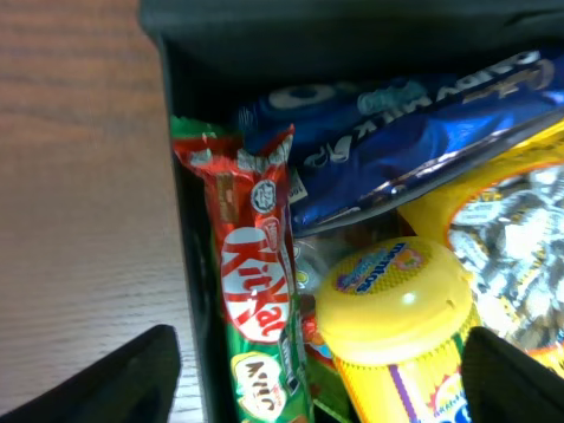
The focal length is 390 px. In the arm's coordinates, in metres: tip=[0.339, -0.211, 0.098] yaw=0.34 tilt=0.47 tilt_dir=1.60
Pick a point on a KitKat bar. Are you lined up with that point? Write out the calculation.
KitKat bar: at (245, 179)
Where the gripper would land: (302, 319)
Gap right in the image ≈ -0.017 m
Gap up in the image ≈ 0.042 m
Image right, in the arm's axes = (cos(yaw), sin(yaw)) = (cos(0.34), sin(0.34)) = (0.943, 0.333)
Image up, in the arm's axes = (-sin(yaw), cos(yaw)) = (-0.333, 0.943)
Move = gap right × image right + gap up × image up = -0.017 × (0.943, 0.333) + 0.042 × (-0.333, 0.943) = (-0.030, 0.034) m
Target = tip + move = (0.339, -0.211) + (-0.030, 0.034) = (0.309, -0.177) m
Length of the move = √((-0.030)² + 0.034²) = 0.045 m
Lined up (within 0.02 m)? 0.045 ≥ 0.02, so no
